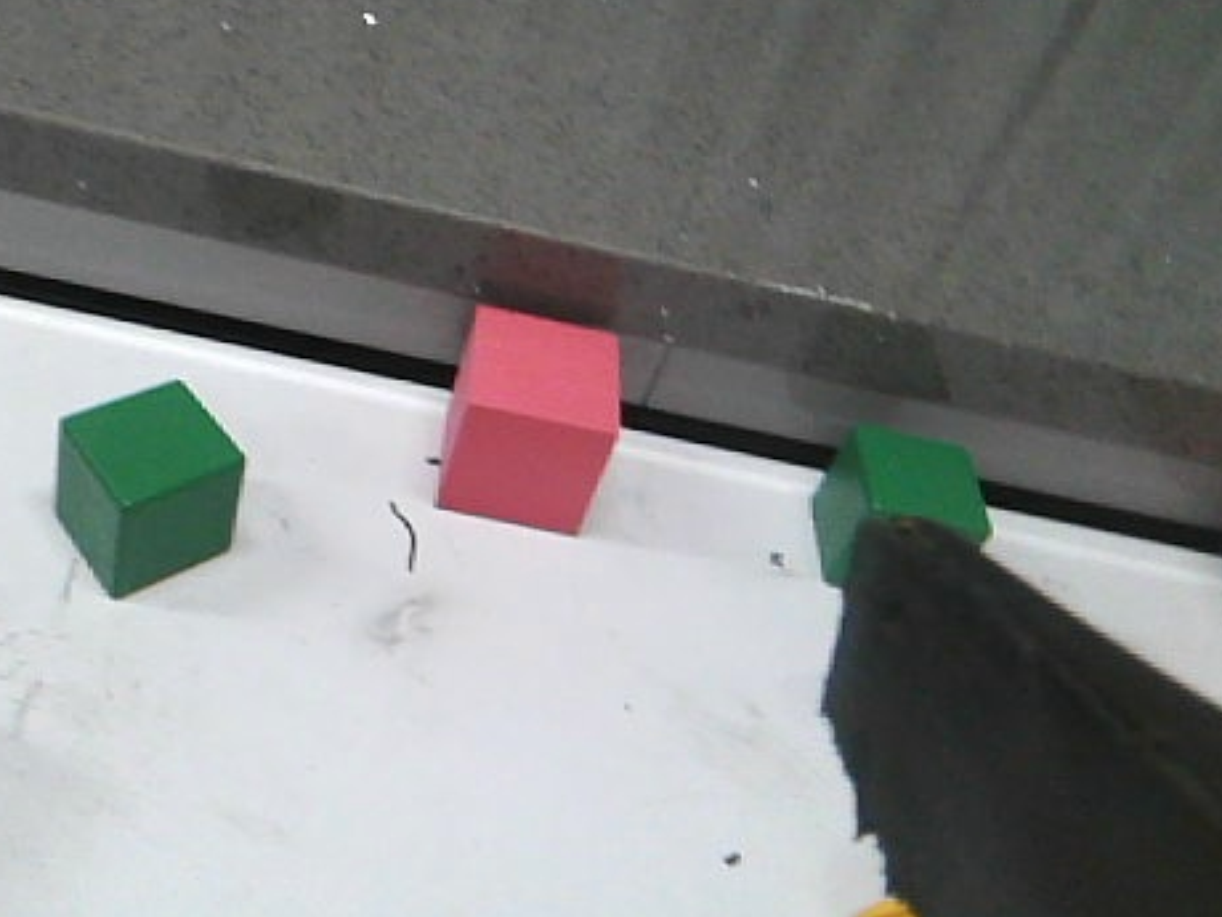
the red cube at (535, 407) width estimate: 62 mm.
